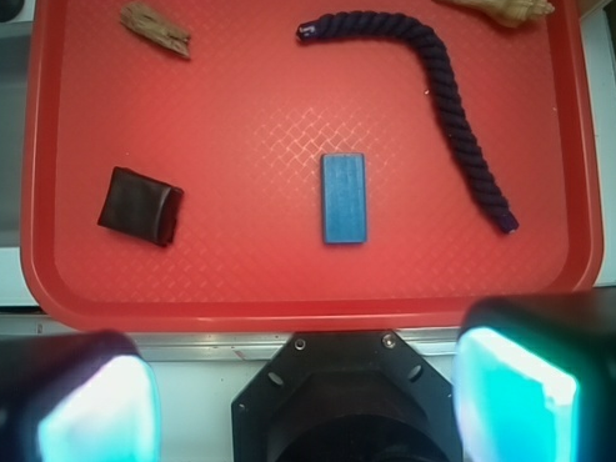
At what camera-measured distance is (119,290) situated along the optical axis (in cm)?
29.0

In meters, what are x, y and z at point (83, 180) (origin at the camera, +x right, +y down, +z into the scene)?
(-0.162, -0.036, 0.292)

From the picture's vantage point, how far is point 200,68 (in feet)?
0.97

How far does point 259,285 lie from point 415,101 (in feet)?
0.57

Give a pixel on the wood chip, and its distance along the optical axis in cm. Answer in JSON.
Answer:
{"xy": [156, 29], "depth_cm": 28.2}

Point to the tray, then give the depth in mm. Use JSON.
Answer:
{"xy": [306, 282], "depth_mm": 290}

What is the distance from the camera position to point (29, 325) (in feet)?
0.95

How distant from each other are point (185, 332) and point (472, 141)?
0.787 ft

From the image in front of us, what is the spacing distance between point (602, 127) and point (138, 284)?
36.4 cm

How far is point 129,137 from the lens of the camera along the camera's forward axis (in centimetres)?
29.3

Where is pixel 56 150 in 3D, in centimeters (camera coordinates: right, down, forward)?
(-18.4, -5.8, 29.2)

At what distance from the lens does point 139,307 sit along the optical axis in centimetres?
28.6

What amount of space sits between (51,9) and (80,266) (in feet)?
0.64

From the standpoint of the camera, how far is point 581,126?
28.4 centimetres

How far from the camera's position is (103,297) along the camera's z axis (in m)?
0.29

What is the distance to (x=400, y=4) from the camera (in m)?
0.30
